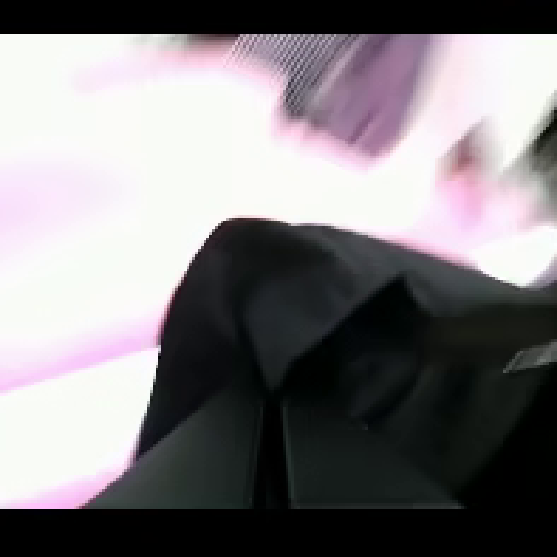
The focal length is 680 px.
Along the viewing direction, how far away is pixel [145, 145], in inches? It's about 34.7 in away.
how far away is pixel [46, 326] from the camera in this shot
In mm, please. The depth is 672 mm.
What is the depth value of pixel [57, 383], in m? I'd say 0.638 m.
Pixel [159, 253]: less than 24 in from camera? nope
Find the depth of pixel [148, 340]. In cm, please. 70.0 cm.
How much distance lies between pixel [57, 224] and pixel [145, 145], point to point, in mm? Around 183 mm.
